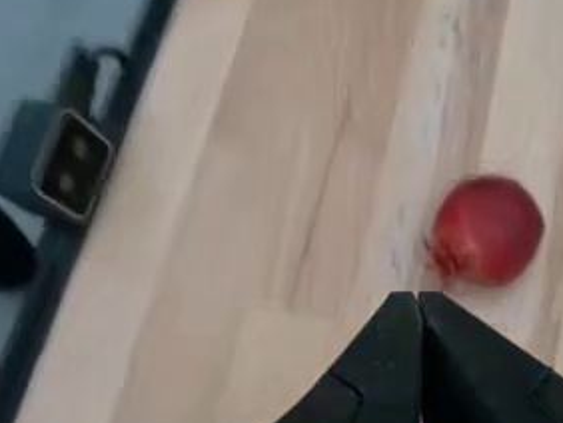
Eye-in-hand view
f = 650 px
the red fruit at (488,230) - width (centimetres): 4.4
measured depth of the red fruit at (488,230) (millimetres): 259
